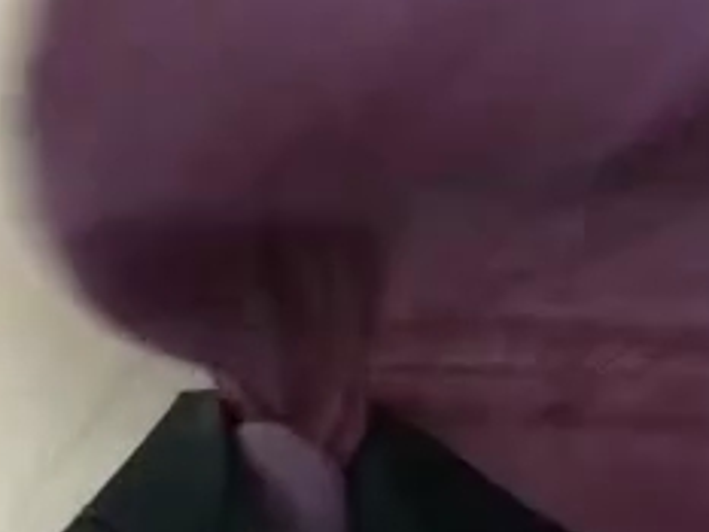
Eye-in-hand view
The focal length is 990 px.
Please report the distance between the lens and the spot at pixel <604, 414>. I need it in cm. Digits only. 12.8
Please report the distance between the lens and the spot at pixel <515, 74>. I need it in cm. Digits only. 12.3
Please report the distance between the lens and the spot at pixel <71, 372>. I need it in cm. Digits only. 12.6
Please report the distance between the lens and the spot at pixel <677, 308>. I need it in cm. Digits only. 13.2
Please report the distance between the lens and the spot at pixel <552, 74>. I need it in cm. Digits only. 12.4
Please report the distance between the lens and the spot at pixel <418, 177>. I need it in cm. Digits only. 12.3
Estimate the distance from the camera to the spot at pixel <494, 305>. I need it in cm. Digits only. 12.3
